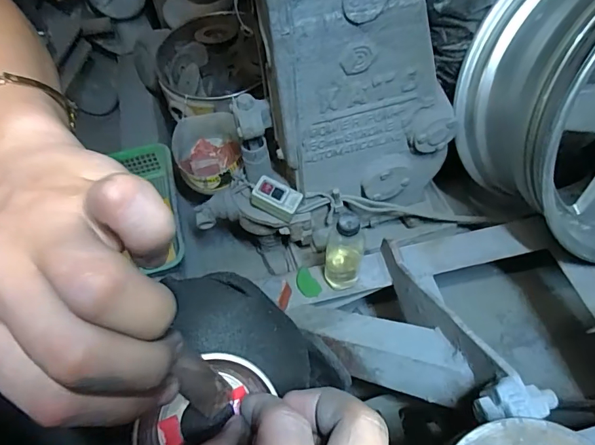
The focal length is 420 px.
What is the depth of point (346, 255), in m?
0.621
